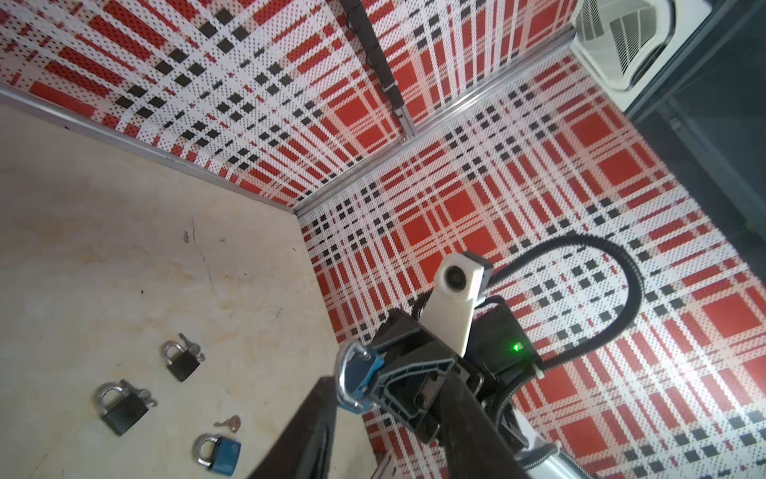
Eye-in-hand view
Query: left/right distance from the fingertips to the blue padlock at 222,463
Measure in inches.
Result: 8.9 to the left
Query: The blue padlock at 222,463 — how far ahead of the fingertips along the approach axis in inches? Digits only.
Result: 5.6
Query: To get the blue padlock at 222,463 straight ahead of the gripper, up or down in its camera view?
Result: down
